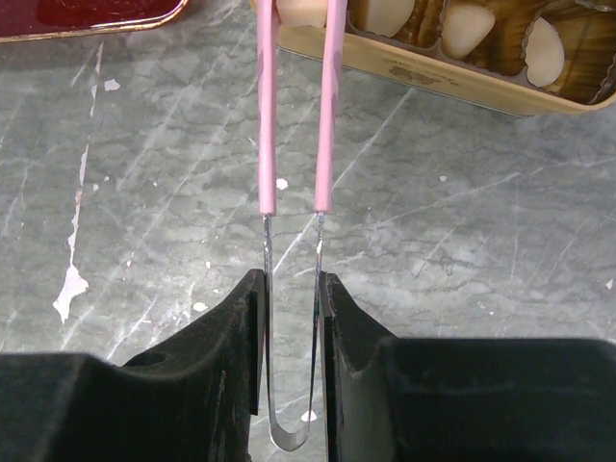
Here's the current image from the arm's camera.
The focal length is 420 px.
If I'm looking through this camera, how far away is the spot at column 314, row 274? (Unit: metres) 0.265 metres
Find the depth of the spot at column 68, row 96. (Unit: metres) 0.240 metres
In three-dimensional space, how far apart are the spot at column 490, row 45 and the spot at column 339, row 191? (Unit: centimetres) 11.3 centimetres
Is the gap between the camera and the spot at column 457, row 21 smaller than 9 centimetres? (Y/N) N
